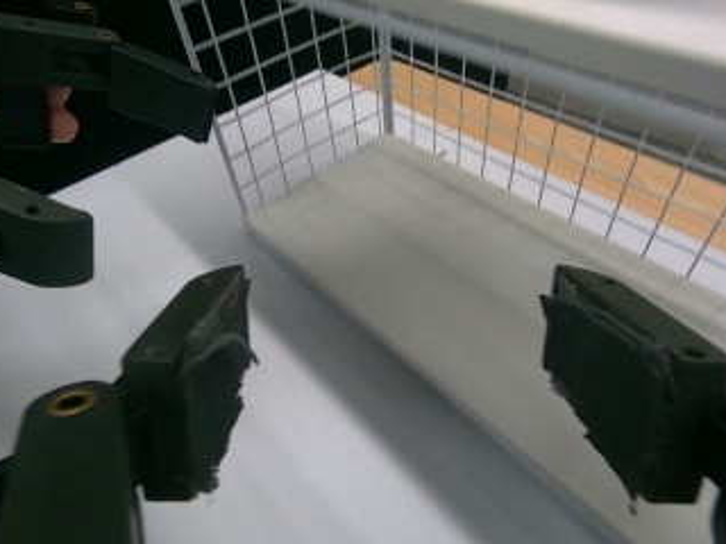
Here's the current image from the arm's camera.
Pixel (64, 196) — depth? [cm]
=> 43.2 centimetres.
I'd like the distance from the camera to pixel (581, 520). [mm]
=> 223 millimetres.
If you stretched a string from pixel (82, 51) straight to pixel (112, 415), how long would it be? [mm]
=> 168 millimetres.
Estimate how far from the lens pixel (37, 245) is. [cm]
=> 12.0 centimetres.
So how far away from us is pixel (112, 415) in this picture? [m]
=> 0.062 metres.
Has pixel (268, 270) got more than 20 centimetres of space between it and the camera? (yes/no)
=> Yes.
